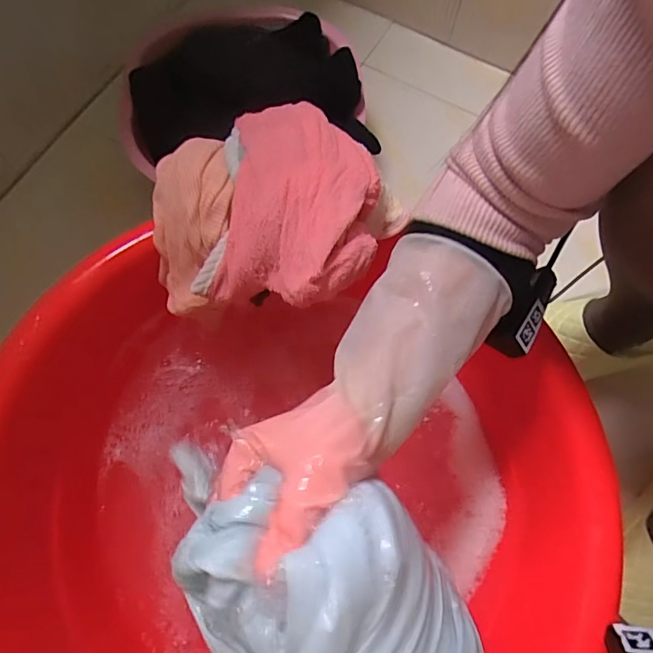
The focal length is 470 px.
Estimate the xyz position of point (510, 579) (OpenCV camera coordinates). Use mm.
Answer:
(174, 240, 443)

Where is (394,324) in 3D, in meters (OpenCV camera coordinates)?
(0.044, -0.001, 0.301)

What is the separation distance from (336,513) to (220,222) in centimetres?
27.2

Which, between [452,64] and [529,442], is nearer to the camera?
[529,442]

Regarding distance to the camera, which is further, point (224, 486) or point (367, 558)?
point (224, 486)

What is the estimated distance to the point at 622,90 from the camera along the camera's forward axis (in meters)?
0.21

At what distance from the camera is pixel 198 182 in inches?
16.10

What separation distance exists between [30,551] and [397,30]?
2.987 feet

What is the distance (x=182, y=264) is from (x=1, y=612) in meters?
0.32

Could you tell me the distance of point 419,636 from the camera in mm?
228

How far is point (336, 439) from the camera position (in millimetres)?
257

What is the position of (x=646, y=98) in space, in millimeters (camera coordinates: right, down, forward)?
(141, -100, 206)

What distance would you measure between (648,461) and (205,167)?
0.67 meters

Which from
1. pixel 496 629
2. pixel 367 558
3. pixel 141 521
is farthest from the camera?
pixel 141 521

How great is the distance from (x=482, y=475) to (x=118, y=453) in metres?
0.40

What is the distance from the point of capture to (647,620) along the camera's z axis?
0.49 metres

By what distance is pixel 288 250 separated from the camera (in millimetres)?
386

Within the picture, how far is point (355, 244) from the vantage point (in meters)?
0.39

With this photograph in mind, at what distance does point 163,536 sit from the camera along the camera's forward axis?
0.50m

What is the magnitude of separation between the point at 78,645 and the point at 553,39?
558 mm

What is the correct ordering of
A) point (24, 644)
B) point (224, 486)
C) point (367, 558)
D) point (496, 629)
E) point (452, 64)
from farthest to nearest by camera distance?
point (452, 64), point (496, 629), point (24, 644), point (224, 486), point (367, 558)

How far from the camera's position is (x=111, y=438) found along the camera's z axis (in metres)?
0.52

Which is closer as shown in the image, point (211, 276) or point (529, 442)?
point (211, 276)
